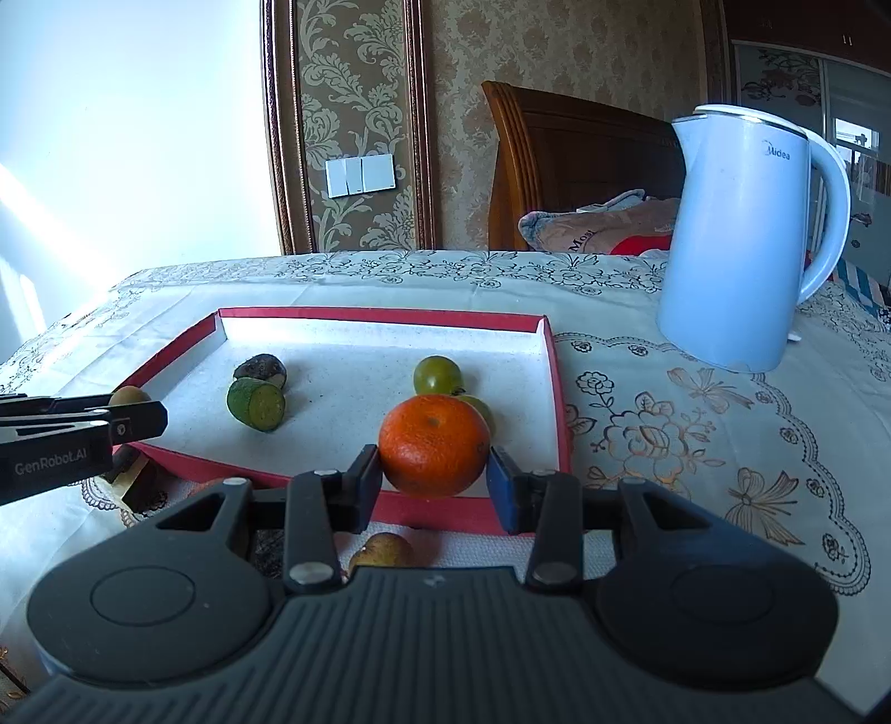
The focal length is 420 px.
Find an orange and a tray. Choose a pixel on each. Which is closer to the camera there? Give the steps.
Orange: at (434, 438), depth ≈ 13.1 cm
Tray: at (351, 360), depth ≈ 34.2 cm
Comparison: 13.1 < 34.2
Answer: orange
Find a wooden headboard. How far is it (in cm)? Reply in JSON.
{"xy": [567, 154], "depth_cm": 118.8}
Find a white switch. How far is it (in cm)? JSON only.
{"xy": [378, 177], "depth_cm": 94.6}
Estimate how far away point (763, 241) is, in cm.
26.0
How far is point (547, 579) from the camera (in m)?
0.06
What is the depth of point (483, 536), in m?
0.19
